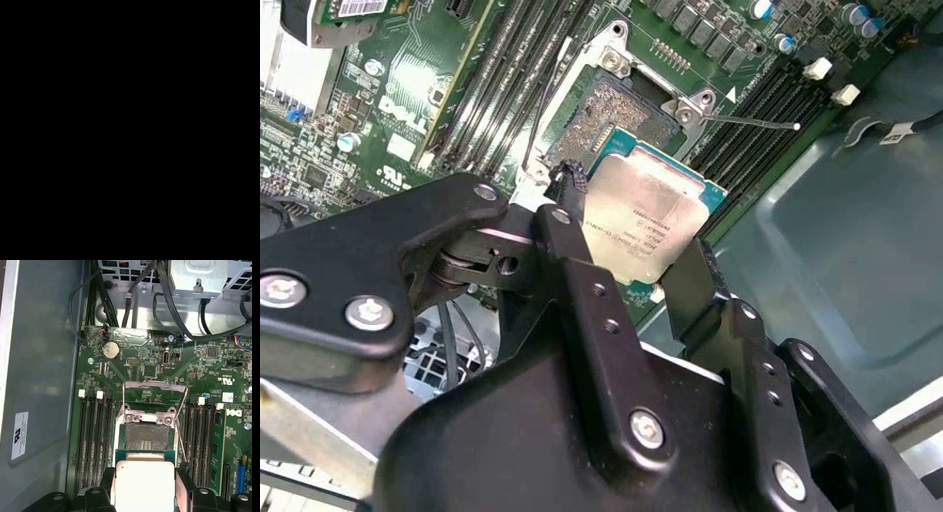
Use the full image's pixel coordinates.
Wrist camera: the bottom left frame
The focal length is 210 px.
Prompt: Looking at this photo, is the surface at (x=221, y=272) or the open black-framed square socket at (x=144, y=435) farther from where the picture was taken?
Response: open black-framed square socket at (x=144, y=435)

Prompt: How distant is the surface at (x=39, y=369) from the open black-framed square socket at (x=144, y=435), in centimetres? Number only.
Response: 14.1

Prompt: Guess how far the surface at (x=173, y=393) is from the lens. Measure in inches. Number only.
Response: 9.8

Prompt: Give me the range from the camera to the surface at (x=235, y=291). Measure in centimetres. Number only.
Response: 26.4

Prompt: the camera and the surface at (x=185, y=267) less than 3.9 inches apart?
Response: no

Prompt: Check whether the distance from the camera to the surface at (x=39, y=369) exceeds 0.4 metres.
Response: no

